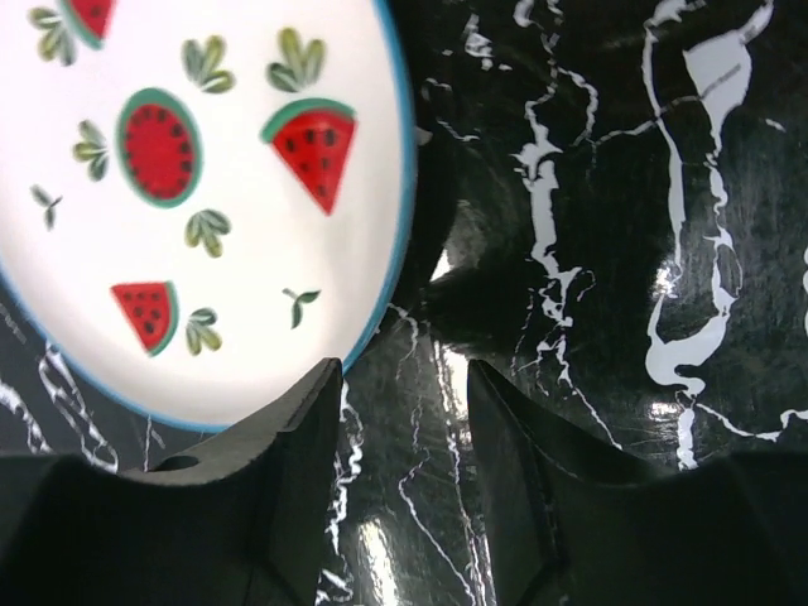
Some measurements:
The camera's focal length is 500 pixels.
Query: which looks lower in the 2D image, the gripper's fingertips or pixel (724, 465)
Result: pixel (724, 465)
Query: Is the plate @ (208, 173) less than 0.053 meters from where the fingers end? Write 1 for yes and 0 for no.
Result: 0
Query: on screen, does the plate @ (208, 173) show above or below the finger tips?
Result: above
